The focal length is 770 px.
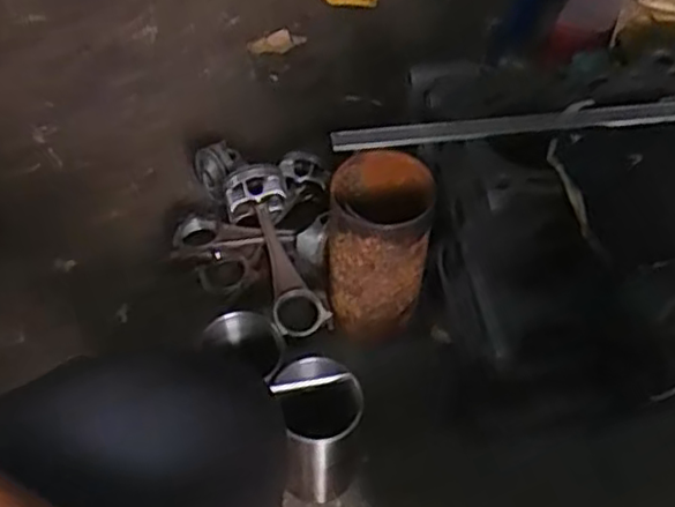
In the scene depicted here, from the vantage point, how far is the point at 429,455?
742 mm

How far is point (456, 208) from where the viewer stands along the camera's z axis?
2.196ft

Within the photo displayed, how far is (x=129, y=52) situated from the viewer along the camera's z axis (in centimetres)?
111.9

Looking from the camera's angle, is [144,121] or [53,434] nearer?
[53,434]

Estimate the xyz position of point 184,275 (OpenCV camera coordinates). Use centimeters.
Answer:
(-17.3, 2.5, 85.3)

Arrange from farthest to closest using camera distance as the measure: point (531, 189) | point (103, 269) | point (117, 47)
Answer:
point (117, 47)
point (103, 269)
point (531, 189)

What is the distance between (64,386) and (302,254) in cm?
53.0

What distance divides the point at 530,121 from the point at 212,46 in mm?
650

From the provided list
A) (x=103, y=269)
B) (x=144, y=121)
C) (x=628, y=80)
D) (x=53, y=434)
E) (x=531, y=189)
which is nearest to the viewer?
(x=53, y=434)

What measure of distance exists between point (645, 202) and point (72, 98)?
0.804 meters

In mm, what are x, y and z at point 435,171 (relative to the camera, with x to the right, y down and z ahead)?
(88, -74, 703)

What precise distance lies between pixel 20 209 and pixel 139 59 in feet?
1.004

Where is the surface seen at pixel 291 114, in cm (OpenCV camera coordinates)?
(-6.3, -18.9, 103.9)

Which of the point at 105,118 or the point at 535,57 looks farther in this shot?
the point at 105,118

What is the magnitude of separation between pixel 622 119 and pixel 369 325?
317 mm

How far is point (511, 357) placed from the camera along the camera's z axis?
2.339 ft

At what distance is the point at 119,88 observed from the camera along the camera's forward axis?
107.4 centimetres

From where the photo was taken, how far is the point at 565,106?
2.124ft

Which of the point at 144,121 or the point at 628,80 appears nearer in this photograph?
the point at 628,80

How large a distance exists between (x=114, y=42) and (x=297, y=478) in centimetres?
74.8

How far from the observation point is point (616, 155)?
60.8 centimetres

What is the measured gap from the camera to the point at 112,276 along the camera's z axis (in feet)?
2.855

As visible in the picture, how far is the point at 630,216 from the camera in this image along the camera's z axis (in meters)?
0.622
